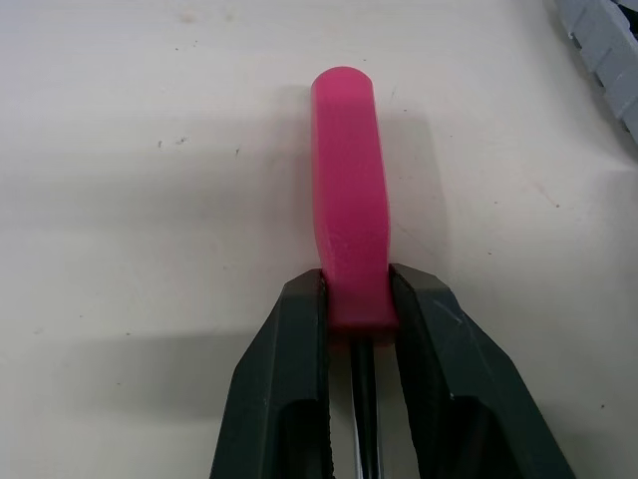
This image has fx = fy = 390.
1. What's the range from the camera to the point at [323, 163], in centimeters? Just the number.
10.4
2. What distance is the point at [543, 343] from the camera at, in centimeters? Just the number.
10.0
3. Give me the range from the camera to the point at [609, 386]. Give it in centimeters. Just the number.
9.6
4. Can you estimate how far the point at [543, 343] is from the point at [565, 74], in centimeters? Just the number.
11.0
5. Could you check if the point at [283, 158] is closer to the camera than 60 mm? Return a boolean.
false
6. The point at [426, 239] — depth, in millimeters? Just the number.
113
